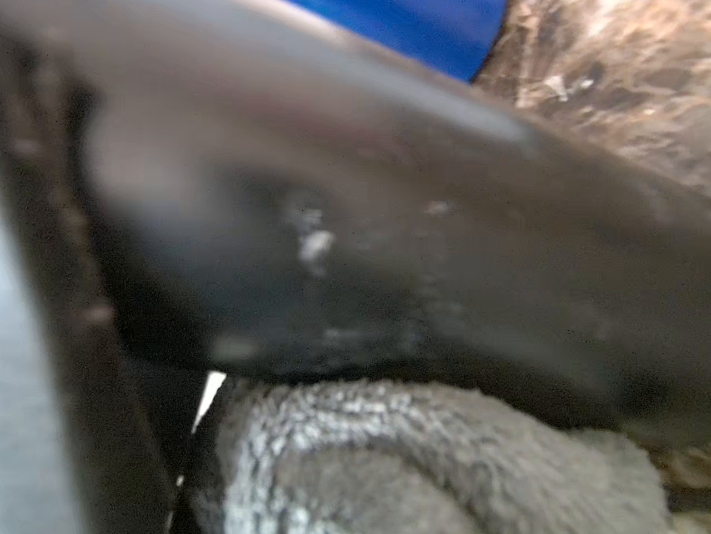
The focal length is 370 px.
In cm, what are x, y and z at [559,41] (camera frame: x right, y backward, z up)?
(8.3, -15.2, 8.6)

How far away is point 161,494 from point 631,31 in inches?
6.91

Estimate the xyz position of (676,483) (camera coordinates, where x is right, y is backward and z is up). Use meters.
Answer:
(0.084, -0.098, -0.053)

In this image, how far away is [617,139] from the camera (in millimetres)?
125

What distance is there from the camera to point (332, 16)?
0.539 ft

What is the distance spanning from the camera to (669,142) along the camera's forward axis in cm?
11.1

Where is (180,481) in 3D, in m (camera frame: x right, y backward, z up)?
(-0.028, -0.060, -0.032)

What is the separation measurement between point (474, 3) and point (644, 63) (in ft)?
0.271

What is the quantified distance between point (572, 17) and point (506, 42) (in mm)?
35

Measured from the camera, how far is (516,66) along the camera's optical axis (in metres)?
0.170

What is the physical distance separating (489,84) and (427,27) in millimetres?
40

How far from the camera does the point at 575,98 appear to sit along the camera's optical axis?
5.57 inches

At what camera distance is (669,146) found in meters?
0.111

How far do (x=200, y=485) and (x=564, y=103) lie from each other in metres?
0.165

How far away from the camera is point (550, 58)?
15.5 cm

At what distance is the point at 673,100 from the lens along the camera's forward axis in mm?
112

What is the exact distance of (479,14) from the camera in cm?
17.4
